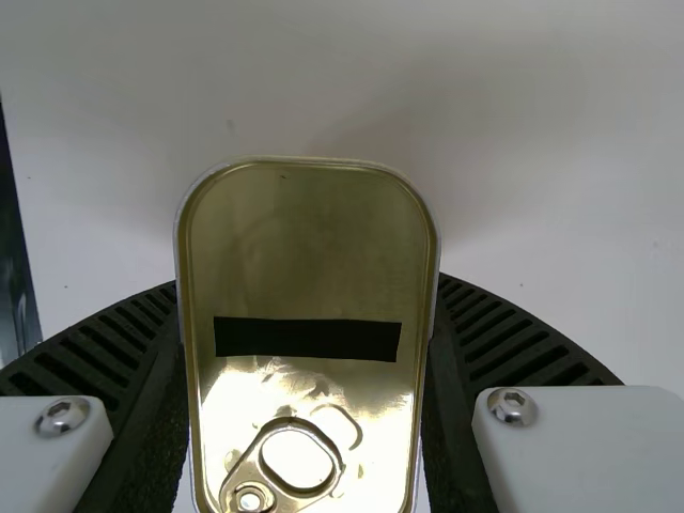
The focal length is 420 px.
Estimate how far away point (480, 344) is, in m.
0.086
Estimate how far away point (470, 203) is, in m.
0.153
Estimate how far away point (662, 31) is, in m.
0.139
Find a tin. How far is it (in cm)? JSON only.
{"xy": [310, 235], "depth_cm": 8.7}
